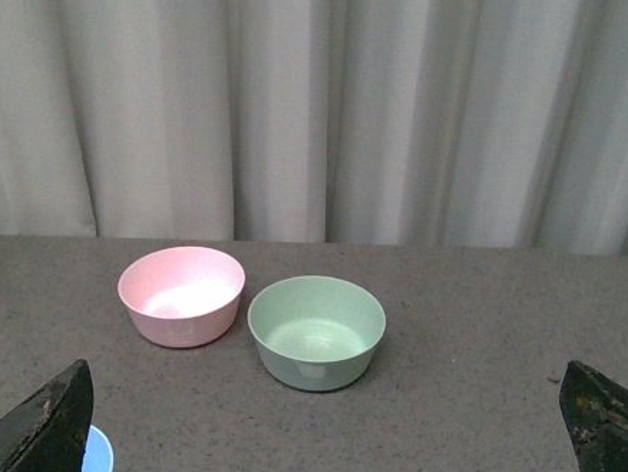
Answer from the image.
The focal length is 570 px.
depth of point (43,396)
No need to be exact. Around 0.08m
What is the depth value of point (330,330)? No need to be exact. Around 0.54m
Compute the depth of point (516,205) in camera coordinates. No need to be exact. Around 0.70m
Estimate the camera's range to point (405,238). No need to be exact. Around 0.73m
